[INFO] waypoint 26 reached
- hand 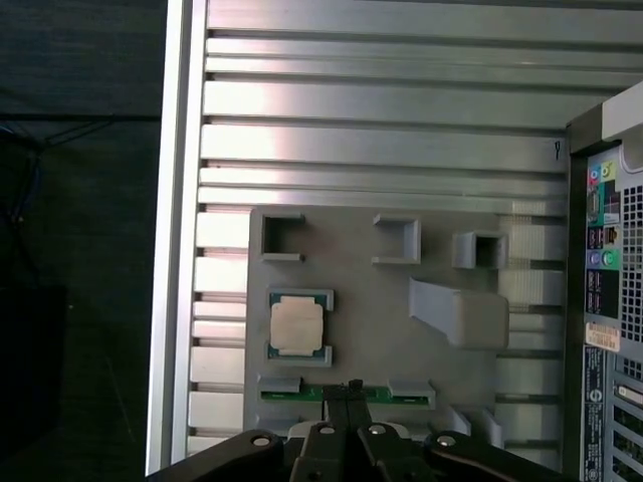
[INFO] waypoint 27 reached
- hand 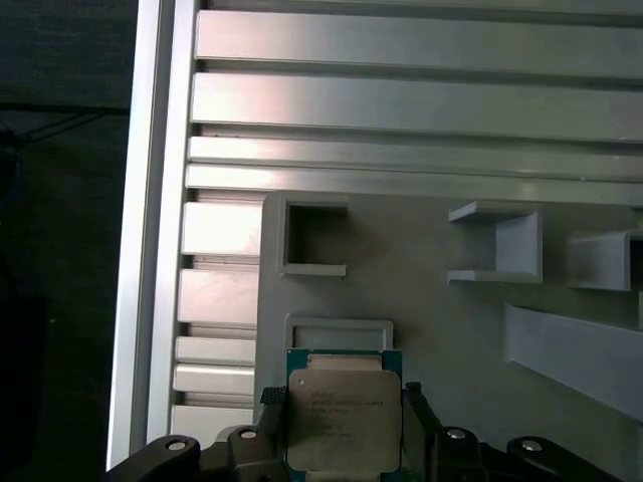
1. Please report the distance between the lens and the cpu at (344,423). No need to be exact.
Around 148 mm
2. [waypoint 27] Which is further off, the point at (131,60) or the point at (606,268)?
The point at (131,60)
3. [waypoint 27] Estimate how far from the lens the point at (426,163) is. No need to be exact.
Around 239 mm
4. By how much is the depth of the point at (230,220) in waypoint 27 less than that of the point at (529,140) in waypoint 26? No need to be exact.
119 mm
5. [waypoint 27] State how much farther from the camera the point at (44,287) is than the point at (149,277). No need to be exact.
Around 854 mm
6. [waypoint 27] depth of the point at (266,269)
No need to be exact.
Around 229 mm
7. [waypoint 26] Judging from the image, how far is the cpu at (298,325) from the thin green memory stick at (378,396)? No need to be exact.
Around 87 mm
